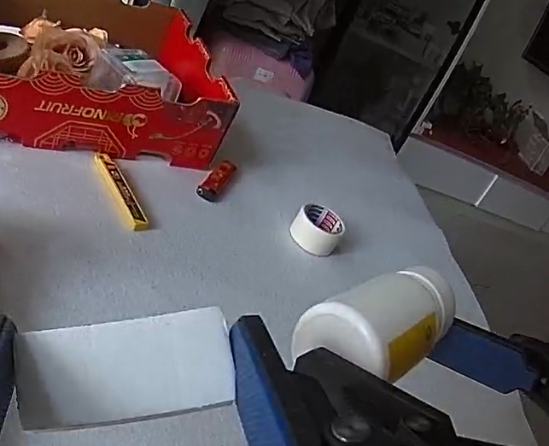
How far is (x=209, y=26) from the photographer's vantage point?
1228 mm

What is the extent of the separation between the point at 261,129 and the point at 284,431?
0.64m

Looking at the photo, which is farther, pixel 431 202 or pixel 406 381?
pixel 431 202

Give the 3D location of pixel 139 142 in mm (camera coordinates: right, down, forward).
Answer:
(-133, -81, 507)

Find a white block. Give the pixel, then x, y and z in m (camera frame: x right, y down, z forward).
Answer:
[127, 371], at (-0.030, 0.032, 0.106)

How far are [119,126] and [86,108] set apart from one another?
0.134 feet

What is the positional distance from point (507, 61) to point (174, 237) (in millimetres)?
2046

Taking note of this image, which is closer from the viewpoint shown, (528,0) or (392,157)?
(392,157)

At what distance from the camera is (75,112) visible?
0.45 metres

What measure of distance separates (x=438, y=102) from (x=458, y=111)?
123 mm

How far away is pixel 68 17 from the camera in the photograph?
600 mm

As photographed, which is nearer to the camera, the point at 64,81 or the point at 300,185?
the point at 64,81

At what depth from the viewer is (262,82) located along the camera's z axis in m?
1.25

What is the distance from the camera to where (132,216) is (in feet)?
1.47

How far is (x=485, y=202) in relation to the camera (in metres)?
2.29

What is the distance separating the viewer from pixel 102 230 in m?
0.43

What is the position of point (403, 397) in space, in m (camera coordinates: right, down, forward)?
(0.037, 0.047, 0.136)

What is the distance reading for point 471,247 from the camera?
7.085 feet
